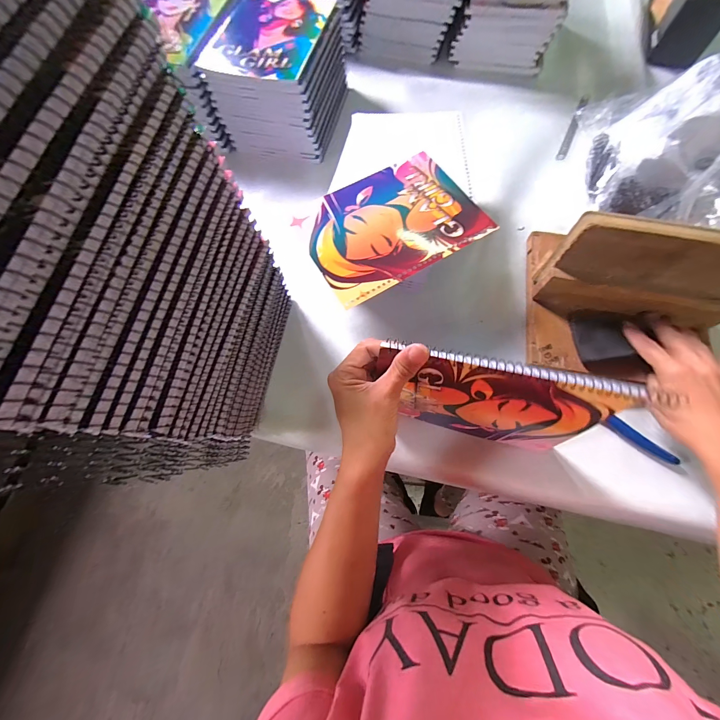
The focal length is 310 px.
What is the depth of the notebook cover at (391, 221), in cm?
35.2
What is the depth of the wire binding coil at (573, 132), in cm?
52.3
